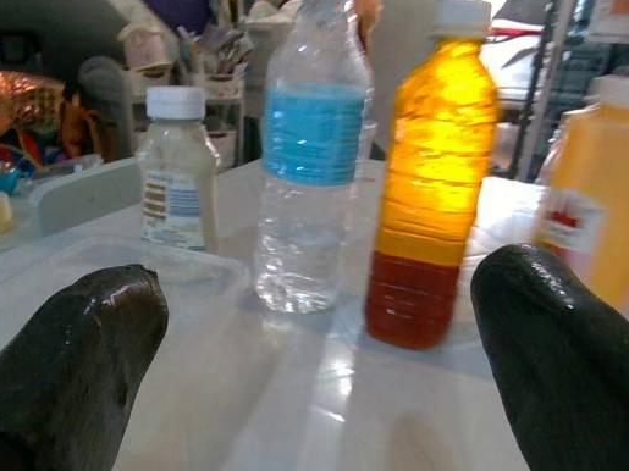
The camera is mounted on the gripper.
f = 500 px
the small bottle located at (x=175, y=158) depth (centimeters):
34.5
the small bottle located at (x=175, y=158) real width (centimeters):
5.3
